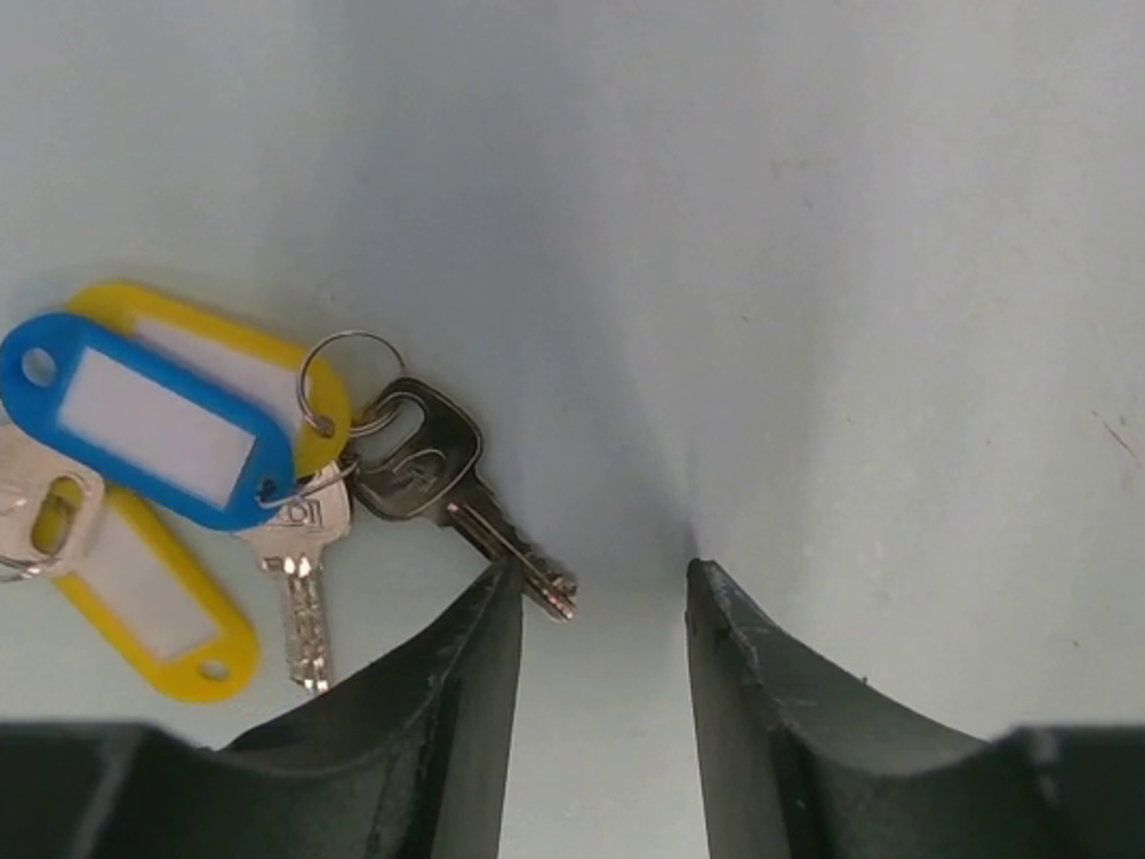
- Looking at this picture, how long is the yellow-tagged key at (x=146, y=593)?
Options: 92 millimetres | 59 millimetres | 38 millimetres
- 38 millimetres
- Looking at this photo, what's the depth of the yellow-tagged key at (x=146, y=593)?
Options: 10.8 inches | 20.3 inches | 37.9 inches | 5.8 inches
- 5.8 inches
